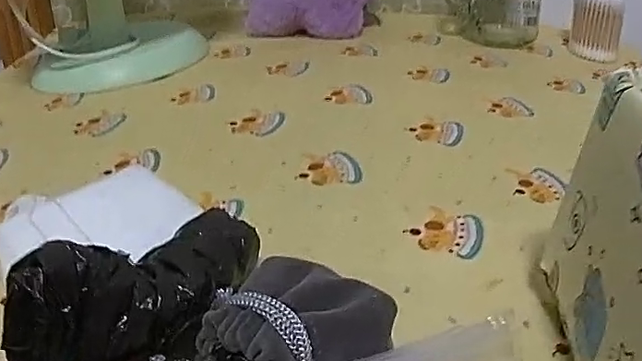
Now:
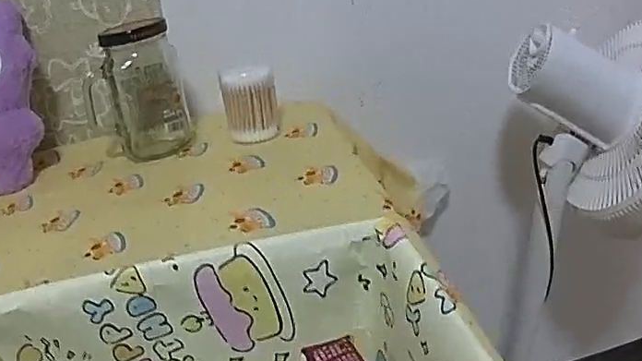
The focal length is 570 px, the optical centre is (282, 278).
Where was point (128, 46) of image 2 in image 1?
out of view
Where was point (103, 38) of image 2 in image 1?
out of view
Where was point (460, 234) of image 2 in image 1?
out of view
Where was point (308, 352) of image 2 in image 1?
out of view
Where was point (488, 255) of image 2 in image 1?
out of view
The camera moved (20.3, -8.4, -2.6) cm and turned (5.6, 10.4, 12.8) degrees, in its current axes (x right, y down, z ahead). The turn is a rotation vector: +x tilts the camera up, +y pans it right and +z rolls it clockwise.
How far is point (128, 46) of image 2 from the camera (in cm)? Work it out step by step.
Same point in image 1: out of view, so can't triangulate
Depth by eye ≈ 50.8 cm
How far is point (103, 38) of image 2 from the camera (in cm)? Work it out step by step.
Same point in image 1: out of view, so can't triangulate
Depth by eye ≈ 51.0 cm
